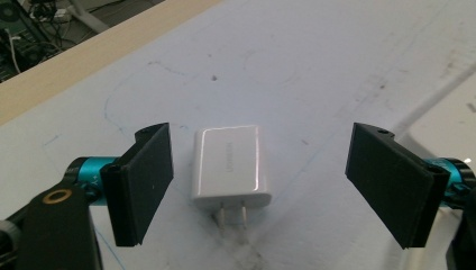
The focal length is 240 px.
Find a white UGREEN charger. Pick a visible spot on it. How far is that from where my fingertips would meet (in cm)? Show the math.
Where the fingertips would meet: pixel (259, 139), depth ~ 11.2 cm
White UGREEN charger: pixel (230, 185), depth ~ 13.9 cm
Forward = object depth - fingertip depth = 13.9 - 11.2 = 2.7 cm
Right of the fingertips ~ -1.4 cm
Down from the fingertips ~ 2.6 cm
Straight-line distance = sqrt(forward**2 + right**2 + down**2) = sqrt(2.7**2 + (-1.4)**2 + 2.6**2) = 4.0 cm
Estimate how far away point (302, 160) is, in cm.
17.7
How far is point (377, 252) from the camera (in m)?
0.143
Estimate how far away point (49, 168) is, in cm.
18.0
